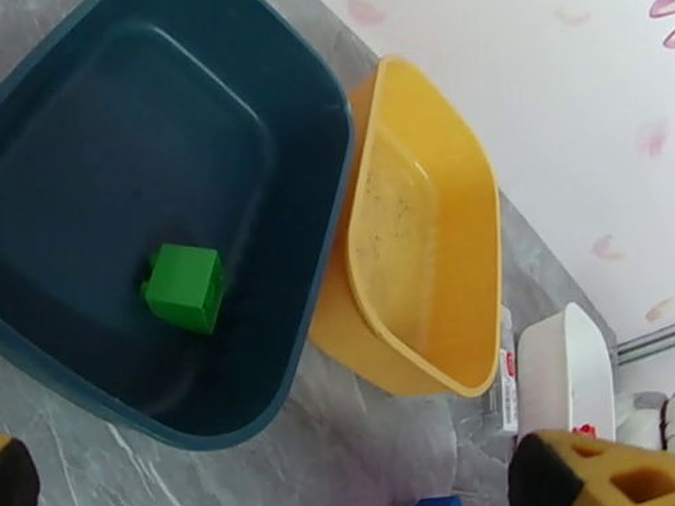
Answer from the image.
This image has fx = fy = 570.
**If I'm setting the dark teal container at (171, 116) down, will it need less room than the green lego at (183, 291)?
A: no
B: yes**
A

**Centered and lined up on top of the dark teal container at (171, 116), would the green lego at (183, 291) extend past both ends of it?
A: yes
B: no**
B

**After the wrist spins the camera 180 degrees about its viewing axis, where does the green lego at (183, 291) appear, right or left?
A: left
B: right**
B

